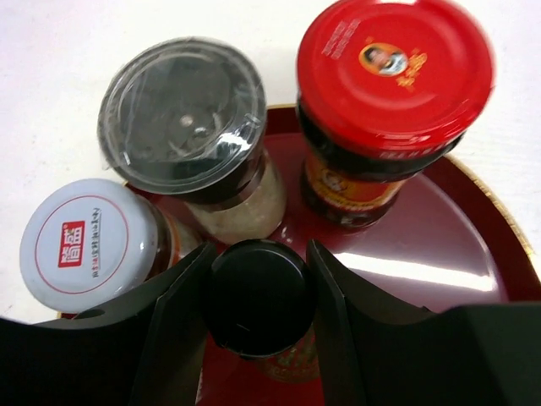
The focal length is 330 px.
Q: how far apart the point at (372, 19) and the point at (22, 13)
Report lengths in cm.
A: 36.9 centimetres.
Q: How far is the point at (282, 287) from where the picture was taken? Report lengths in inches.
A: 4.4 inches.
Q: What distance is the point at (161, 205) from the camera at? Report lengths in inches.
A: 9.7 inches.
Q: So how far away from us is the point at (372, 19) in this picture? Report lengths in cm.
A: 11.7 centimetres.
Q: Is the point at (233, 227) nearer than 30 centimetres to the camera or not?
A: Yes.
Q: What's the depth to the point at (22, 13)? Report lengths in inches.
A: 12.7 inches.
